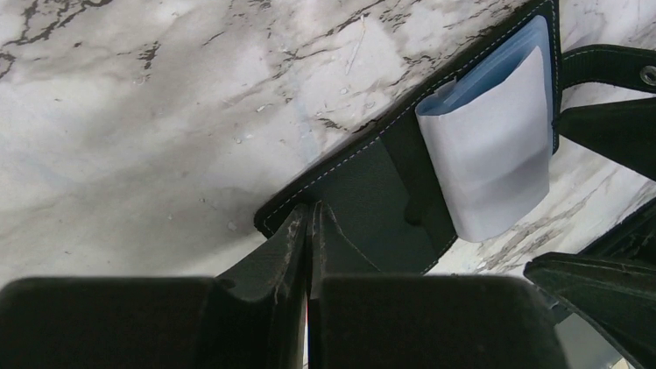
In the photo, the metal snap at (651,74) is found to the right of the gripper.
Depth-wise, along the approach, the card holder at (372,180) lies in front of the fingers by 1.5 centimetres.
The sideways correction needed to align the end effector with the card holder at (372,180) is 2.5 centimetres right.
The gripper's remaining advance to be level with the metal snap at (651,74) is 5.8 centimetres.
